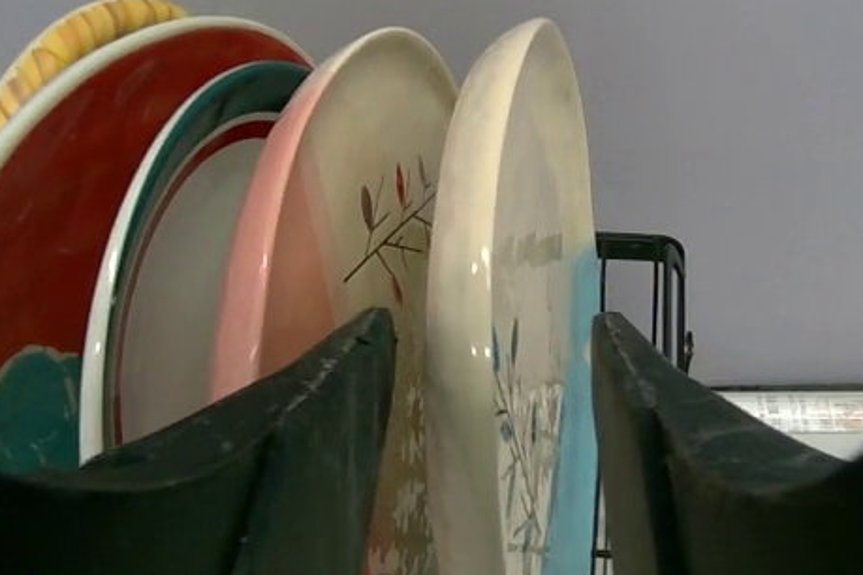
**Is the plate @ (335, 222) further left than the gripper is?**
yes

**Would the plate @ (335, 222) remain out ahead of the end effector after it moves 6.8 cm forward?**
no

